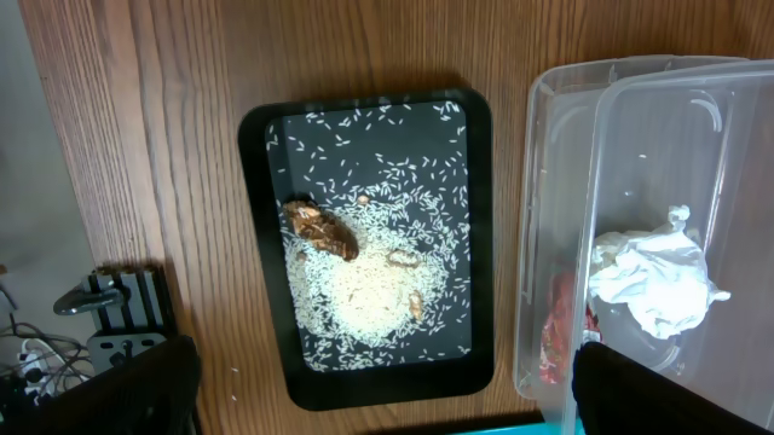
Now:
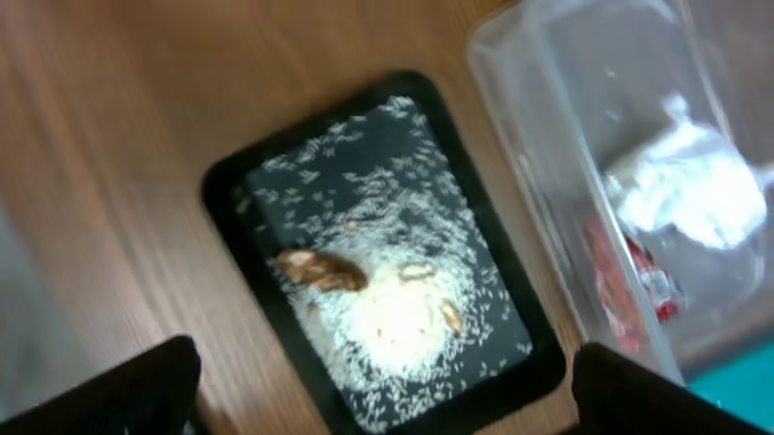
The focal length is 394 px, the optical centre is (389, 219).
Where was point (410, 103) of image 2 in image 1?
[458, 111]
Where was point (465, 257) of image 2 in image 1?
[447, 262]
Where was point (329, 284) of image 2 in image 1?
[324, 245]
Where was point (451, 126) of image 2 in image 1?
[486, 146]
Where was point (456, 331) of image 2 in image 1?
[414, 317]
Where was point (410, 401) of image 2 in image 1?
[353, 357]
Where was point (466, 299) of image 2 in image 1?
[433, 295]
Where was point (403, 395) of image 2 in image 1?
[350, 351]
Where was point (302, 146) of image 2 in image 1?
[346, 112]
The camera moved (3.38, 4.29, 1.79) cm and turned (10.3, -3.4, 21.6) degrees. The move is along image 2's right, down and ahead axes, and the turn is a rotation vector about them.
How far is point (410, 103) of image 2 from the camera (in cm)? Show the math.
Match in image 1: (458, 111)
Lens distortion: small
Without the rotation = (458, 111) rotated by (-10.3, 3.4, -21.6) degrees = (448, 161)
Shift in y = 161 - 103 = 58 px
Pixels from centre = 161 - 219 = -58 px
Depth = (focal length * move down - pixels from centre * move ahead) / shift = (394 * 4.29 - (-58) * 1.79) / 58 = (1690.26 - (-103.82)) / 58 = 1794.08 / 58 = 30.9 cm
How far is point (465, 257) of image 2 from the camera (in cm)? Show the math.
Match in image 1: (447, 262)
Lens distortion: small
Without the rotation = (447, 262) rotated by (-10.3, 3.4, -21.6) degrees = (499, 305)
Shift in y = 305 - 257 = 48 px
Pixels from centre = 305 - 219 = 86 px
Depth = (focal length * move down - pixels from centre * move ahead) / shift = (394 * 4.29 - 86 * 1.79) / 48 = (1690.26 - 153.94) / 48 = 1536.32 / 48 = 32.0 cm
